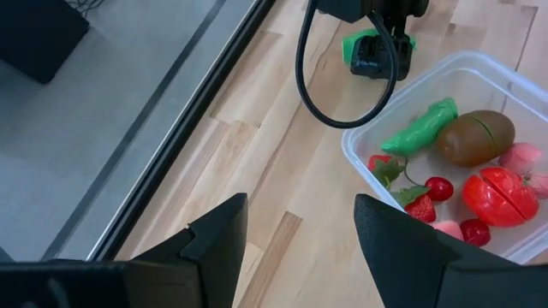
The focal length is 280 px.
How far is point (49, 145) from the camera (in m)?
2.02
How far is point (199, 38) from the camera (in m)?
2.01
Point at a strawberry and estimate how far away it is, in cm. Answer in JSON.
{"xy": [476, 234], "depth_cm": 25.4}
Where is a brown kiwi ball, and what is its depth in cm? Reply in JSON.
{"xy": [476, 137], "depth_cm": 26.3}
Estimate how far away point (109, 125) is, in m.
1.93
